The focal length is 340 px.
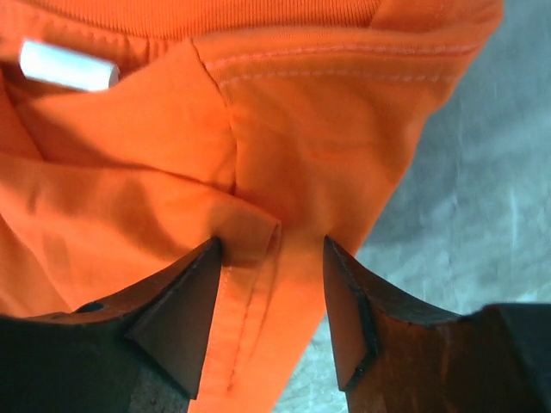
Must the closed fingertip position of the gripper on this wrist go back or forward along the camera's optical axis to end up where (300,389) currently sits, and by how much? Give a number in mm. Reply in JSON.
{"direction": "forward", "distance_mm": 57}

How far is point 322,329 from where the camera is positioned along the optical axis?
17.9 cm

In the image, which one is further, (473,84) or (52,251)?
(52,251)

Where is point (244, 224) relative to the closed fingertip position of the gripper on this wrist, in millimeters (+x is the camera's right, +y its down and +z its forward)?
(-10, -10, -11)

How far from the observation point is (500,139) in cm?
12.2

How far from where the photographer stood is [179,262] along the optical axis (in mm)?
112

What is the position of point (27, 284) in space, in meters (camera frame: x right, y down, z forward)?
(-0.122, 0.038, 0.159)

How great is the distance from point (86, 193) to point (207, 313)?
2.61 inches

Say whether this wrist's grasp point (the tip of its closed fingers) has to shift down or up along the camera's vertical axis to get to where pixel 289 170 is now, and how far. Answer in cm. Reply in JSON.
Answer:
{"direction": "up", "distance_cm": 3.2}

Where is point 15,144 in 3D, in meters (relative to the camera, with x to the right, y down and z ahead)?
(-0.100, -0.023, 0.126)

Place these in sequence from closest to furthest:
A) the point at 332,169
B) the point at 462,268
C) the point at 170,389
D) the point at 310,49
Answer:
the point at 170,389 → the point at 310,49 → the point at 332,169 → the point at 462,268

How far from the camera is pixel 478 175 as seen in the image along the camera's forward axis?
129 millimetres

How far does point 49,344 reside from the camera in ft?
0.150

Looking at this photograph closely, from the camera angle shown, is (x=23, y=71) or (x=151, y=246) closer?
(x=23, y=71)

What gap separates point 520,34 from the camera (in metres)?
0.106

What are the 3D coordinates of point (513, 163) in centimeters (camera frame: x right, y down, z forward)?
(8.7, -1.5, 12.6)

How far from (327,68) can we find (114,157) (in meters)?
0.088

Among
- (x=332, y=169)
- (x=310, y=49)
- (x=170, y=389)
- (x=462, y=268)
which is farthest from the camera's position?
(x=462, y=268)

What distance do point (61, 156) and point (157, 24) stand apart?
65mm

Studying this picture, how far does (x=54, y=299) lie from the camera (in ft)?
0.539

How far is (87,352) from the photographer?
0.051 m

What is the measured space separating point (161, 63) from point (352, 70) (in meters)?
0.064

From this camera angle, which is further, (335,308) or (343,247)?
(343,247)

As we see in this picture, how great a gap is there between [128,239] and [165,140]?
4.4 centimetres

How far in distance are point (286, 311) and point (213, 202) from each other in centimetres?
6.6

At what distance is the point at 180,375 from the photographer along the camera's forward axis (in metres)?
0.092

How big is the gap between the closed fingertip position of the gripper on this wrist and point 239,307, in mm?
36
